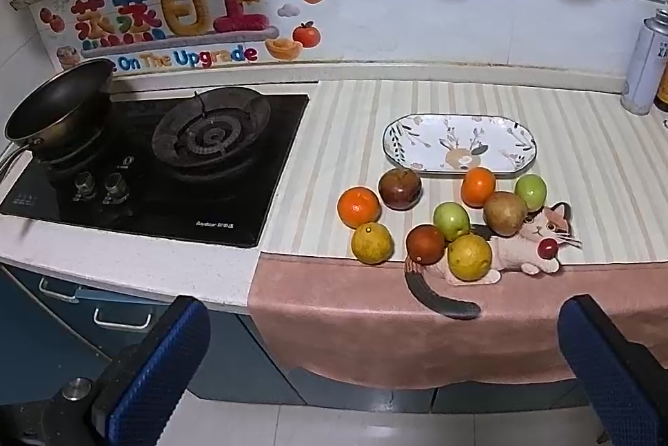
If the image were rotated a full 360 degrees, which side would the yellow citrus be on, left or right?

right

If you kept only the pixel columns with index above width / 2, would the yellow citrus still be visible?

yes

